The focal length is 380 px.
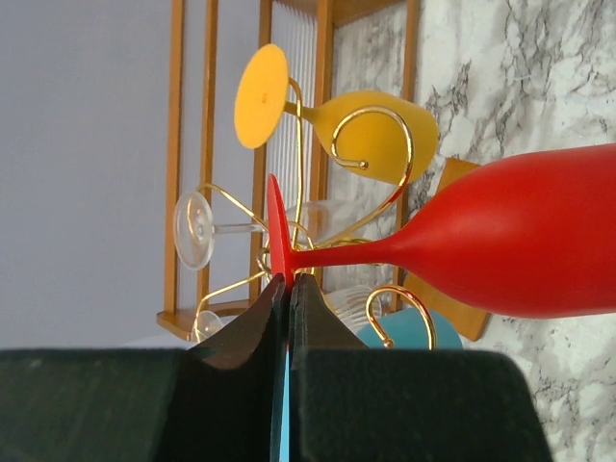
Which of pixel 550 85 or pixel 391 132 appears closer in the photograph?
pixel 391 132

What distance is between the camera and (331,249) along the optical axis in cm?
15.7

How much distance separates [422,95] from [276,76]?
351 mm

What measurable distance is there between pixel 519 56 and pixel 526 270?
1.375ft

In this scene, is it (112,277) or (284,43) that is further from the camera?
(112,277)

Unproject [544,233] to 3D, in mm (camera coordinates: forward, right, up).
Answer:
(142, 88, 1)

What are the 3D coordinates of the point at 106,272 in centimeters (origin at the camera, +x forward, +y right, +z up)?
(65.4, -35.8, -6.4)

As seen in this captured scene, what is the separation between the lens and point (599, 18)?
397mm

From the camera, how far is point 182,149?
47.4 cm

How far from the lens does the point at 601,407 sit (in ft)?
1.305

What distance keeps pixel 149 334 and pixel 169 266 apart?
13.36 inches

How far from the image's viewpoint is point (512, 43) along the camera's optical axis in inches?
18.01

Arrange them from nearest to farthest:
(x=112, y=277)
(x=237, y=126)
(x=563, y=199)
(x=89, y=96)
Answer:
(x=563, y=199)
(x=237, y=126)
(x=89, y=96)
(x=112, y=277)

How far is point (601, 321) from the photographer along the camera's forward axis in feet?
1.303

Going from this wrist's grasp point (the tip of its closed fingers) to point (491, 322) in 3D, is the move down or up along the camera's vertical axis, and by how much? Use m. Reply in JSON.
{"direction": "down", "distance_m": 0.093}

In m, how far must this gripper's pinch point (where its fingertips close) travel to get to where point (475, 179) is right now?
0.090

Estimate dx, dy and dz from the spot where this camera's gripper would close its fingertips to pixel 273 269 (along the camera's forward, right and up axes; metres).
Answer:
(0.008, -0.008, 0.005)

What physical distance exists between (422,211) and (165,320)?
38.9 cm

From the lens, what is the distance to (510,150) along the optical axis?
460mm

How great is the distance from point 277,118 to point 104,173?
1.515 ft

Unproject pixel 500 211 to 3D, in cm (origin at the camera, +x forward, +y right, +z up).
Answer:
(14.8, 7.5, 1.0)

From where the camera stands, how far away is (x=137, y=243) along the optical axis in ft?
2.210

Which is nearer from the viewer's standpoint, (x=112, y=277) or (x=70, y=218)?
(x=70, y=218)

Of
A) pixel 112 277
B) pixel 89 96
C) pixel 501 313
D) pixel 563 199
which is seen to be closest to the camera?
pixel 563 199

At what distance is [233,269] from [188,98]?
30.6 cm

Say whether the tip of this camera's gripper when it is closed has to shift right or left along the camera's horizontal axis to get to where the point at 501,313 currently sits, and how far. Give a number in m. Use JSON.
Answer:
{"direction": "right", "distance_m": 0.092}

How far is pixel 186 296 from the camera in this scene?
19.74 inches
